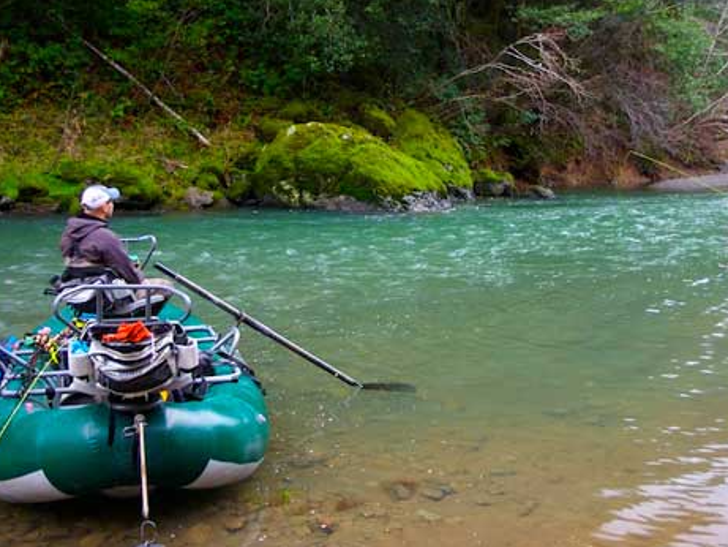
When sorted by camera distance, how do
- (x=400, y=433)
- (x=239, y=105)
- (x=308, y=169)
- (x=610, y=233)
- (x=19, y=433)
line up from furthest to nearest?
(x=239, y=105)
(x=308, y=169)
(x=610, y=233)
(x=400, y=433)
(x=19, y=433)

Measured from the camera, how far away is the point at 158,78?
21.6 metres

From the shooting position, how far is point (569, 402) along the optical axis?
6.13m

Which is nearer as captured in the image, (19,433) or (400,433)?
(19,433)

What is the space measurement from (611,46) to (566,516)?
2216 cm

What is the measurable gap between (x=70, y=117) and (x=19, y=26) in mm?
3444

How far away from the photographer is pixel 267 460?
5.21 metres

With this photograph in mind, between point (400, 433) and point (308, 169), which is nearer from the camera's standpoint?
point (400, 433)

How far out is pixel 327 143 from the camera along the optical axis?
1842cm

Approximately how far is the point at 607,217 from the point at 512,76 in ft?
17.7

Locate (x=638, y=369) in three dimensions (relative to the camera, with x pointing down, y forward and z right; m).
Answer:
(0.84, 6.93, 2.41)

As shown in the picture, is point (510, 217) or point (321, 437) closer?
point (321, 437)

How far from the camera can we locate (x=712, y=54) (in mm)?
24334

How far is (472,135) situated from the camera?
22605mm

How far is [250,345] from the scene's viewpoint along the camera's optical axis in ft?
26.2

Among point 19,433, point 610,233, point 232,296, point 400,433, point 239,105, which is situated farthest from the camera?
point 239,105

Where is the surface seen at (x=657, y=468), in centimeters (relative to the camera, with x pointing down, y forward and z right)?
(121, 491, 182)

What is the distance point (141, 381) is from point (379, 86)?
19339 millimetres

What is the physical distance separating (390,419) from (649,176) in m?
24.4

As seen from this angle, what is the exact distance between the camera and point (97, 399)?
4.32 metres

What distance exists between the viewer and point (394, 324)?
8.68 m

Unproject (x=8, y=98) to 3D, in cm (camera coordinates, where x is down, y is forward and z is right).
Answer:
(-416, 1984, -837)

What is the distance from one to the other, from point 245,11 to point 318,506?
19890 mm
